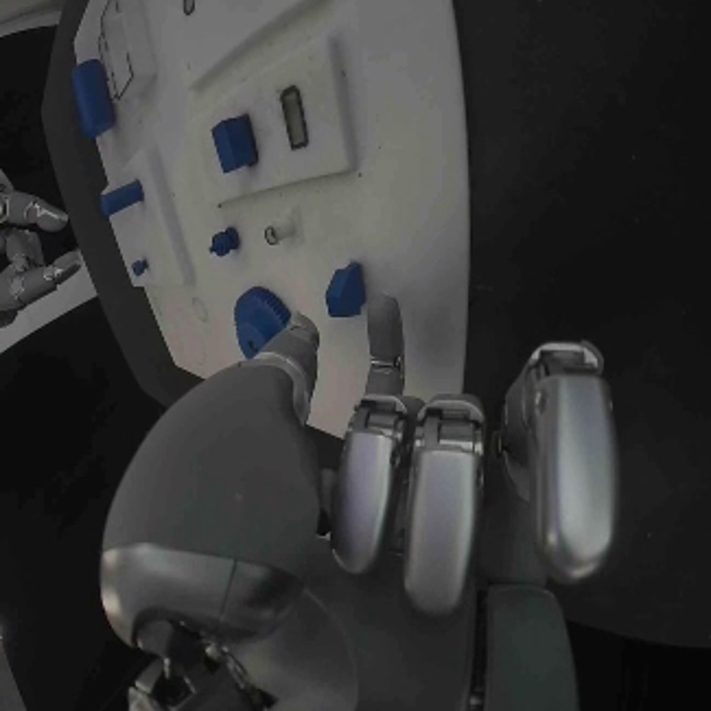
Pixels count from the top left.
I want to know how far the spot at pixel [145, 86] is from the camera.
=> Approximately 156 mm
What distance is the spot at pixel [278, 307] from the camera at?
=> Approximately 190 mm
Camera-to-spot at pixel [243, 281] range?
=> Approximately 207 mm
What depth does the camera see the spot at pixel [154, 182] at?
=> Approximately 192 mm
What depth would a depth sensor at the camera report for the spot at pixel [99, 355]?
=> Approximately 1134 mm
